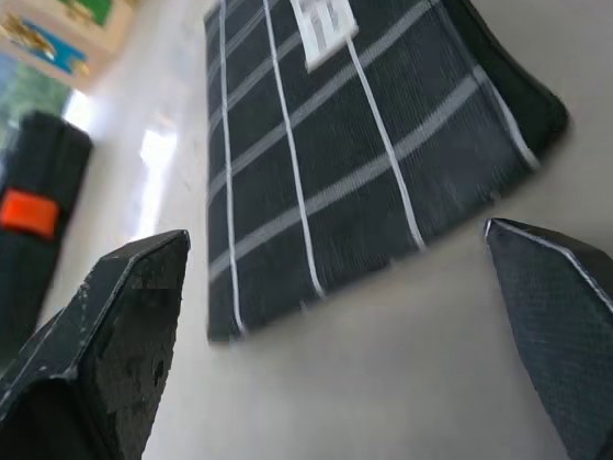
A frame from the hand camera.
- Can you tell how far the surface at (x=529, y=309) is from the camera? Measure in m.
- About 0.081 m from the camera.
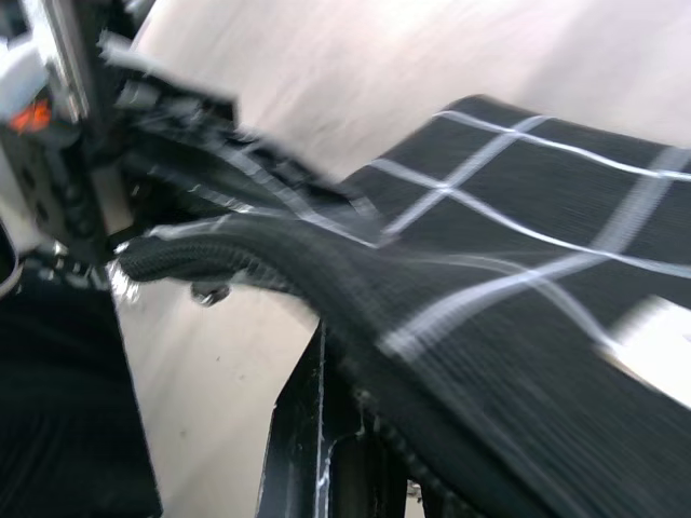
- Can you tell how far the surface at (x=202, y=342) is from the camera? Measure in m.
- About 0.244 m from the camera.
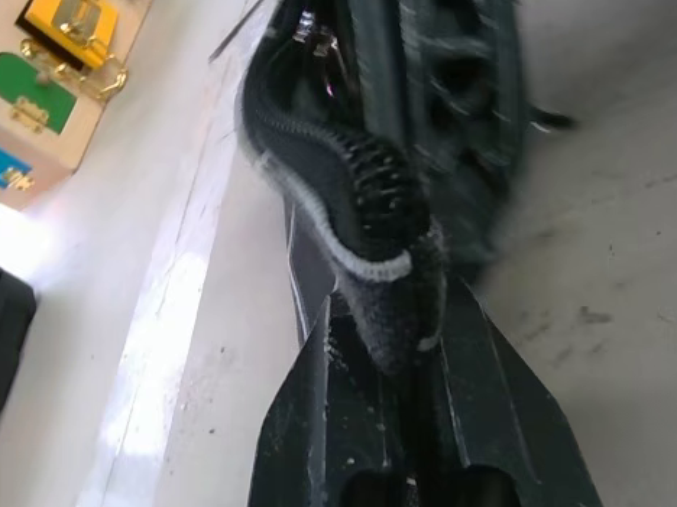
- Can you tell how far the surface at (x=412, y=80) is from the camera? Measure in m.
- About 0.095 m from the camera.
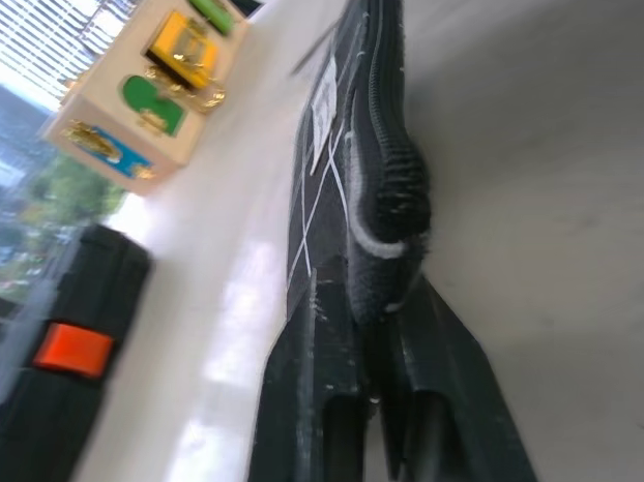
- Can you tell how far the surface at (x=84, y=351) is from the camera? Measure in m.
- About 0.270 m from the camera.
